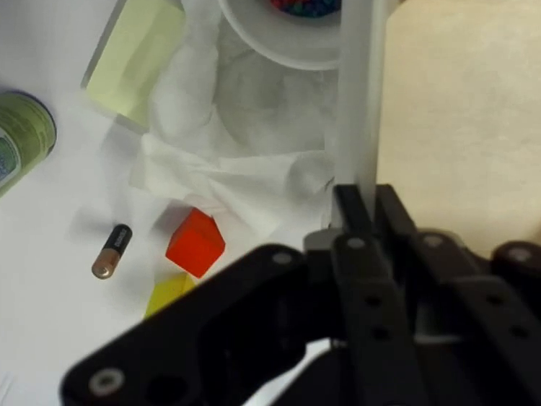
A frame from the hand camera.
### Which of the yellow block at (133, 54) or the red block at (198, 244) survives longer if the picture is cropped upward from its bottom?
The yellow block

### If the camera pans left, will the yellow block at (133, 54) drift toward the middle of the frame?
Yes

